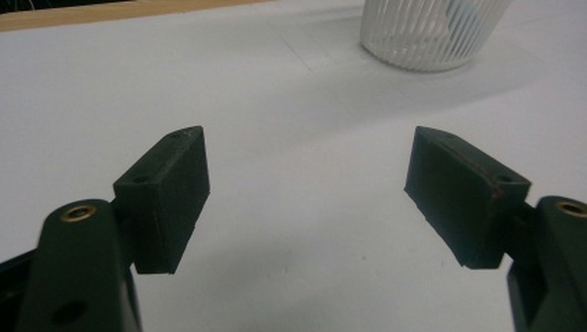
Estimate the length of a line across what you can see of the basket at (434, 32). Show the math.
Real size ≈ 11.7 cm
Opposite edges: (360, 35), (489, 35)
Size in the image = 489 − 360 = 129 px
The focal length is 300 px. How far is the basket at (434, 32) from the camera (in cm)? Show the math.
Depth = focal length × real size / size in the image = 300 × 11.7 / 129 = 27.2 cm
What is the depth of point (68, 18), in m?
0.343
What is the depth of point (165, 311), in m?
0.134
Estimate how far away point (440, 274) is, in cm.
15.6
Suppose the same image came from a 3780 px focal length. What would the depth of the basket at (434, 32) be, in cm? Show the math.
Depth = focal length × real size / size in the image = 3780 × 11.7 / 129 = 342.8 cm
